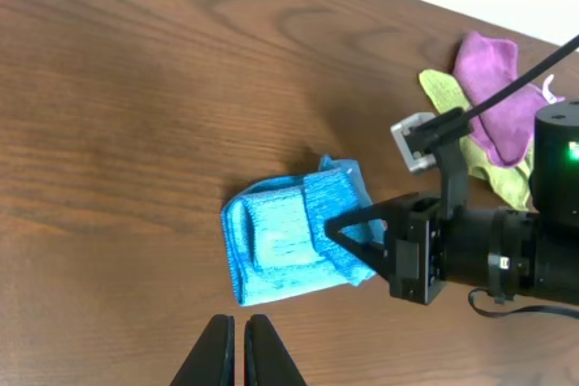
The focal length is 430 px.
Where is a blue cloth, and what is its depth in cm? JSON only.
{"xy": [287, 261], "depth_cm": 38.5}
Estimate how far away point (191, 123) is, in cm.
41.1
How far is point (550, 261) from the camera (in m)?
0.25
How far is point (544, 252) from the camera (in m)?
0.26
